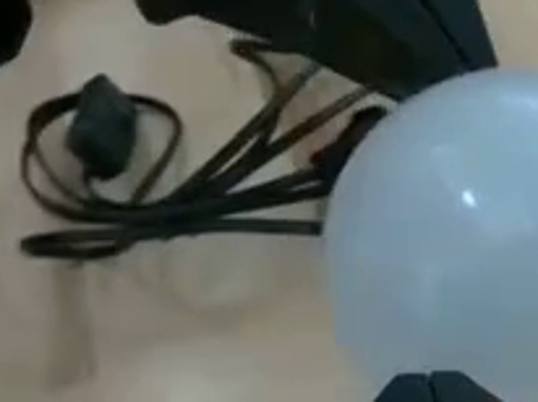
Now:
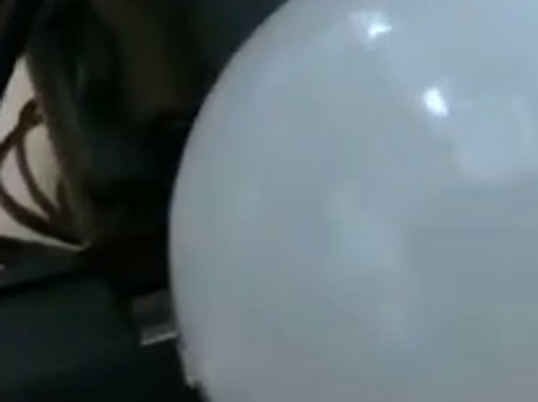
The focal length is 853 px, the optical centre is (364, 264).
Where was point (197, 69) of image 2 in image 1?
moved
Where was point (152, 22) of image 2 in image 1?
moved
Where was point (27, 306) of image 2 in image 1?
moved
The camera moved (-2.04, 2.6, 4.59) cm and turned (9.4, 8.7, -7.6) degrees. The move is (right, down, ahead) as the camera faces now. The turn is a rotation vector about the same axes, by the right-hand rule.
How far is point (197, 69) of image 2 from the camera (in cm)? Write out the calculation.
Match in image 1: it moved, so can't triangulate
Depth by eye: about 10.5 cm
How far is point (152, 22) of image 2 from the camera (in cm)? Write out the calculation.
Match in image 1: it moved, so can't triangulate
Depth by eye: about 11.1 cm
